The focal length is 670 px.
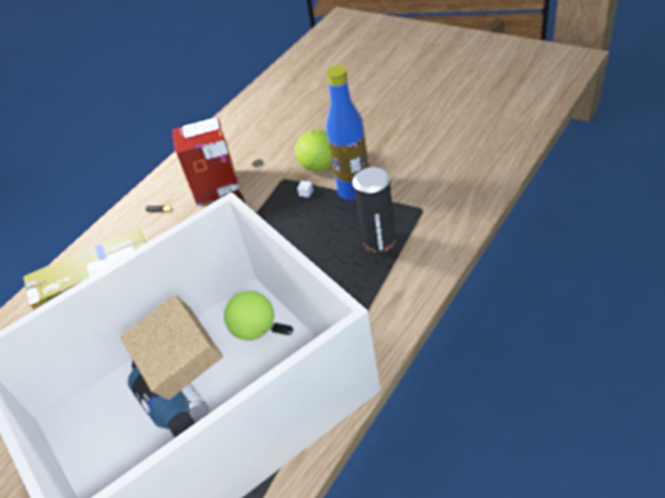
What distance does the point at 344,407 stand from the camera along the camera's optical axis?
849 millimetres

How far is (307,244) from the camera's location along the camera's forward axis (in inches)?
43.21

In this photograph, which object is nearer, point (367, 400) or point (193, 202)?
point (367, 400)

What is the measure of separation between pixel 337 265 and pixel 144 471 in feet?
1.58

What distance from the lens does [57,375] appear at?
2.968 ft

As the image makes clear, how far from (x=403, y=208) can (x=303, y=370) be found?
0.46m

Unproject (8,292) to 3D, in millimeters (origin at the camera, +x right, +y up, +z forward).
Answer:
(-1119, -149, 2277)

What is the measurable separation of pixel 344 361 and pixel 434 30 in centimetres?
96.8

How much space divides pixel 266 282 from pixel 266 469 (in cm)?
30.6

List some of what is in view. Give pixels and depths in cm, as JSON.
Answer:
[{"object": "bottle", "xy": [161, 406], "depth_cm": 78.9}, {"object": "box", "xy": [170, 347], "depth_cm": 77.0}, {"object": "can", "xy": [375, 208], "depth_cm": 99.1}]

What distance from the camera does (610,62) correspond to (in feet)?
8.84

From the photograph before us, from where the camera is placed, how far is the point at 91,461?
0.87 meters

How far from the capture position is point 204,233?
94.1cm

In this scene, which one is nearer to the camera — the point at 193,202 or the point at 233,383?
the point at 233,383

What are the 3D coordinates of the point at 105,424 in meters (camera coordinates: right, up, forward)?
(-0.313, -0.243, 0.904)

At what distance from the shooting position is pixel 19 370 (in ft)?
2.82

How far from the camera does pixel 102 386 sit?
3.119 ft

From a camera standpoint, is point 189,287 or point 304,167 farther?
point 304,167
